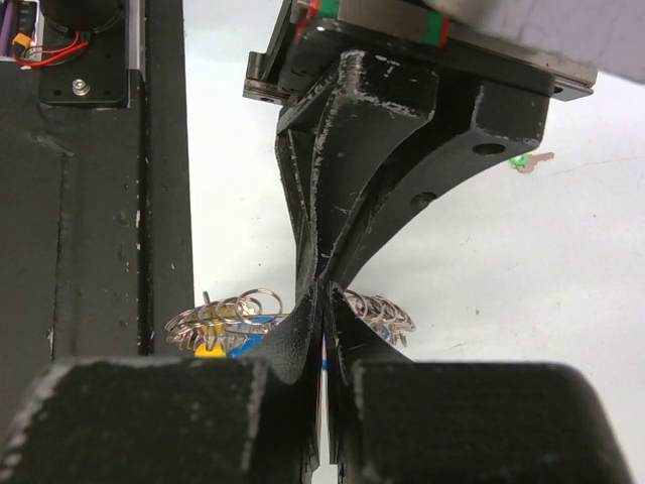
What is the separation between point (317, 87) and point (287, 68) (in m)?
0.011

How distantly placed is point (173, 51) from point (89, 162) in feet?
0.472

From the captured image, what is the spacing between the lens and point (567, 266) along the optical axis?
0.393 meters

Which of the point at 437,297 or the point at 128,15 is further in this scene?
the point at 128,15

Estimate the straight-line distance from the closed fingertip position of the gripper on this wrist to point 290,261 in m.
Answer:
0.199

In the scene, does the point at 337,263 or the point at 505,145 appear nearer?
the point at 505,145

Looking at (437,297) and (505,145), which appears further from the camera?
(437,297)

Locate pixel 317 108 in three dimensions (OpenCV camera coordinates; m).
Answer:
(-0.003, -0.041, 0.119)

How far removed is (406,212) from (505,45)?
0.057 m

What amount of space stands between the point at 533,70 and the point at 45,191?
36.3cm

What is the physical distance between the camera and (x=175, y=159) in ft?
1.183

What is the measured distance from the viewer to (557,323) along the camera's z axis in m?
0.373

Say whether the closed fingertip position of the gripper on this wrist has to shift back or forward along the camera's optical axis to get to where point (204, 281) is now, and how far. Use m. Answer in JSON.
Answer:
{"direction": "forward", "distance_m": 0.180}

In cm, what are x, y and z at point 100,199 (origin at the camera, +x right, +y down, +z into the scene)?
(-19.1, -3.8, 32.9)

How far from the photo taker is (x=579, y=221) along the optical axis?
411mm

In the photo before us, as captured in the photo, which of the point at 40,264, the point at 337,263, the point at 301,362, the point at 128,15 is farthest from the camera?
the point at 128,15

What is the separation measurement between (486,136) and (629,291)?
1.356 ft

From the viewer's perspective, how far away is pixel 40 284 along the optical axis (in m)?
0.302

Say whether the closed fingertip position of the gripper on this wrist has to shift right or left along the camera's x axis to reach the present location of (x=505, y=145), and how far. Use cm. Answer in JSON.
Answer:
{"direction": "right", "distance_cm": 4.5}

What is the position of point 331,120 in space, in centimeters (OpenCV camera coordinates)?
(0.1, -3.0, 9.5)

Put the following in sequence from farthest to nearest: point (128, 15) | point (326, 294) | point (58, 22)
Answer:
point (128, 15) → point (58, 22) → point (326, 294)

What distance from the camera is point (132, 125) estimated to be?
353 millimetres

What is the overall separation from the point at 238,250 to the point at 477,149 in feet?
0.878

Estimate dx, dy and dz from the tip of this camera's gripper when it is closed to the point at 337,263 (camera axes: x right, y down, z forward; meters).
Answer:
(0.005, -0.009, 0.005)

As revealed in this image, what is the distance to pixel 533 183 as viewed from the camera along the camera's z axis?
16.35 inches

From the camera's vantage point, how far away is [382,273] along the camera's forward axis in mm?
357

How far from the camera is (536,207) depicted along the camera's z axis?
407 millimetres
